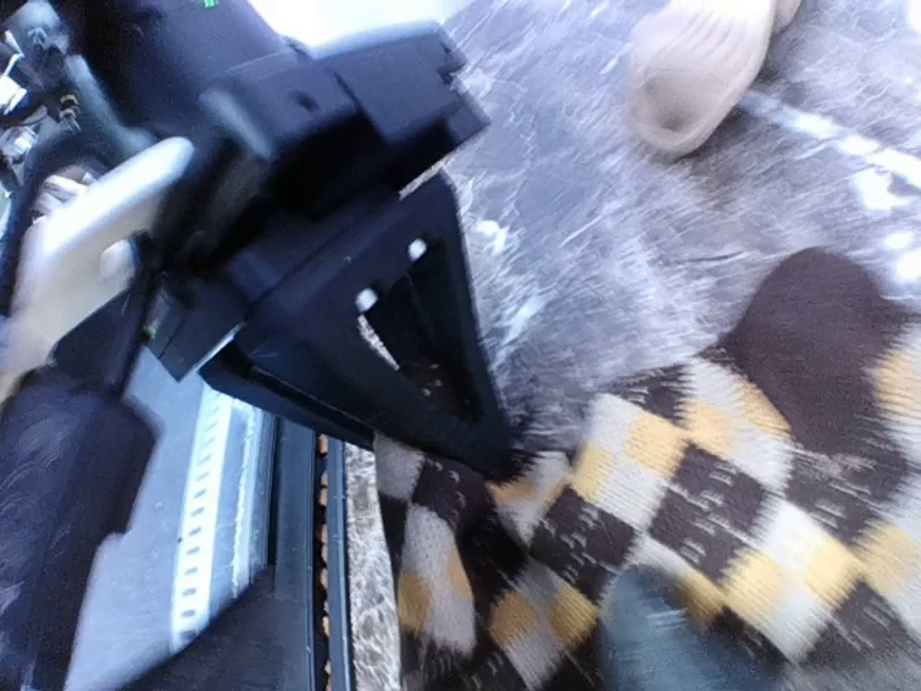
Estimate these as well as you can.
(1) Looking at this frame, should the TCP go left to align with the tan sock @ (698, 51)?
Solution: Nope.
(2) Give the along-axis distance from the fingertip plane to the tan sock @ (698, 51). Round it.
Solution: Around 0.10 m.
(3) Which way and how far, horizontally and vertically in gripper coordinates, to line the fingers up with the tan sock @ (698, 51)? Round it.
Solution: Right: 0.09 m, up: 0.12 m.
